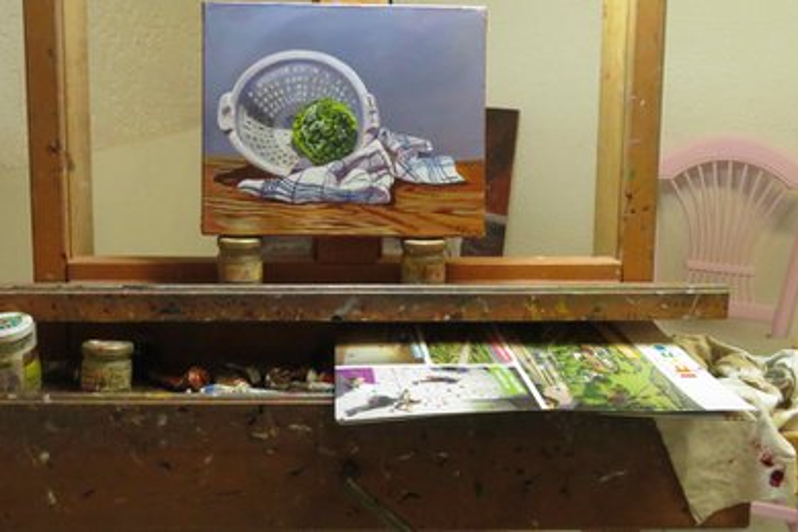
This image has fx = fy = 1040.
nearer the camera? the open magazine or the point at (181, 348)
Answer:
open magazine
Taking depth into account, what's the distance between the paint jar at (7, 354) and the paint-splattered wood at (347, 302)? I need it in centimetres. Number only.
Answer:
33.6
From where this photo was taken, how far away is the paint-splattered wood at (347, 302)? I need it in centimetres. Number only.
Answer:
105.7
